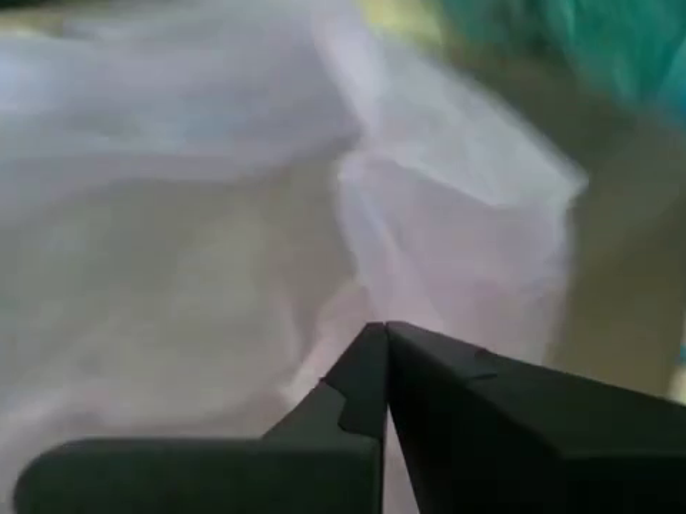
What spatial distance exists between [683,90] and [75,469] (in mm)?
320

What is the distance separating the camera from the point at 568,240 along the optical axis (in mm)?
333

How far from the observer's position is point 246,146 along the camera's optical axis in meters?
0.32

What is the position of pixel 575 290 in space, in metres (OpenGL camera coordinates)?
(0.162, -0.023, -0.322)

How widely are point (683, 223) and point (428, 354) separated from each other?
1.134ft

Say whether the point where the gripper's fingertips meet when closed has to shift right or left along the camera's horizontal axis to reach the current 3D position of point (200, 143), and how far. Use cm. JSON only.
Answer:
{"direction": "left", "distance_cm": 10.6}

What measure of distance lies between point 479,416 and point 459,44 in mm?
385

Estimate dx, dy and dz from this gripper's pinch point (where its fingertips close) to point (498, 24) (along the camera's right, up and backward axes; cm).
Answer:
(11.8, 21.0, -27.1)

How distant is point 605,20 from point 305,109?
0.650 feet

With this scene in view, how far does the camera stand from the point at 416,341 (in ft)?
0.30

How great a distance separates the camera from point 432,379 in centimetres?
7.5

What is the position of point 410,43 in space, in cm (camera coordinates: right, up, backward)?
(5.6, 17.8, -38.4)

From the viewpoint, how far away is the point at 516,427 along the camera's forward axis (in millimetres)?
54

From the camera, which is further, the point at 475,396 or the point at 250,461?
the point at 475,396

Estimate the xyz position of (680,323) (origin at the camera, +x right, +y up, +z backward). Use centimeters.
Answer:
(23.3, -4.6, -31.7)

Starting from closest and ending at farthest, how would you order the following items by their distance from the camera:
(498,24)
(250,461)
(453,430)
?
(250,461)
(453,430)
(498,24)

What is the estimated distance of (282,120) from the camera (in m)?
0.33

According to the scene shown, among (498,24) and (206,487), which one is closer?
(206,487)

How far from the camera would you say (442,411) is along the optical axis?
65 mm

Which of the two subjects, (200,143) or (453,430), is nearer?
(453,430)

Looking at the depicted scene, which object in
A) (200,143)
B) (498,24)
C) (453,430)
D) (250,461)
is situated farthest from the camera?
(498,24)

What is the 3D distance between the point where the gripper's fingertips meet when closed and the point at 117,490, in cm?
7.8

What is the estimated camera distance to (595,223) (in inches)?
13.30

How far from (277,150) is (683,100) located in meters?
0.24

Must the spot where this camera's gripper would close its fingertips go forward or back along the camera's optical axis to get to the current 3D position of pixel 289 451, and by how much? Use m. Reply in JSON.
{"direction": "back", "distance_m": 0.073}

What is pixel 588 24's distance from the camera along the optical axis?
0.28m

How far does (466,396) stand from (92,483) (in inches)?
2.05
